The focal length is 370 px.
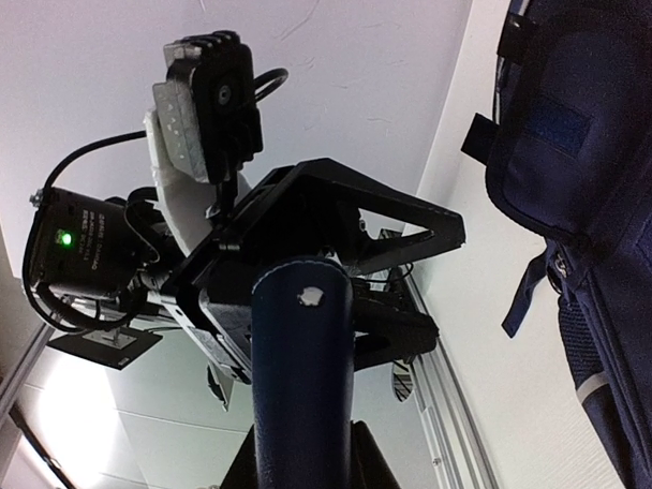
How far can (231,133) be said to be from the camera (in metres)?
0.136

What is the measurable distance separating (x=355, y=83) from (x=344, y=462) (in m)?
0.631

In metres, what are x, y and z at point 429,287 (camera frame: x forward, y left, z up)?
(0.590, -0.170, -0.071)

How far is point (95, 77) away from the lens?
0.538 metres

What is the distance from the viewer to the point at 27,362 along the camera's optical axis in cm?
56.4

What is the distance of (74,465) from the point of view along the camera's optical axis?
2.197 m

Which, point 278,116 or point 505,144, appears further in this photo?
point 278,116

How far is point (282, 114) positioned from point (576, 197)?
54.3 centimetres

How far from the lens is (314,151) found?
2.189 feet

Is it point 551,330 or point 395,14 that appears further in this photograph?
point 395,14

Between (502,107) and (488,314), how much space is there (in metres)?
0.271

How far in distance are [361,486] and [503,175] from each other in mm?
172

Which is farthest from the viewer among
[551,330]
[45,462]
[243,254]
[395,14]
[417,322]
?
[45,462]

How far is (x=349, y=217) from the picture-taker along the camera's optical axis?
0.186m

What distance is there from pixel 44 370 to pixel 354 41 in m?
2.185

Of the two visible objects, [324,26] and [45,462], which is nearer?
[324,26]

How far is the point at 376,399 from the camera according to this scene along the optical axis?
686 mm

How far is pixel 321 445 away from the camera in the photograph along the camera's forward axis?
0.061 m

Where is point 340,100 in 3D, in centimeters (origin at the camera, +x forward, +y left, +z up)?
(61.9, -2.6, 25.4)

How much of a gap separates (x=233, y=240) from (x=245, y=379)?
2.63 inches

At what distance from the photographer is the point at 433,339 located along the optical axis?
4.57 inches

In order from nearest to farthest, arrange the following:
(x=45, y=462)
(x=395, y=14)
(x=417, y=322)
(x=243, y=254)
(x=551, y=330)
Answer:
(x=417, y=322)
(x=243, y=254)
(x=551, y=330)
(x=395, y=14)
(x=45, y=462)

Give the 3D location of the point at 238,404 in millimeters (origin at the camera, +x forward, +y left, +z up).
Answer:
(1604, 411, -758)
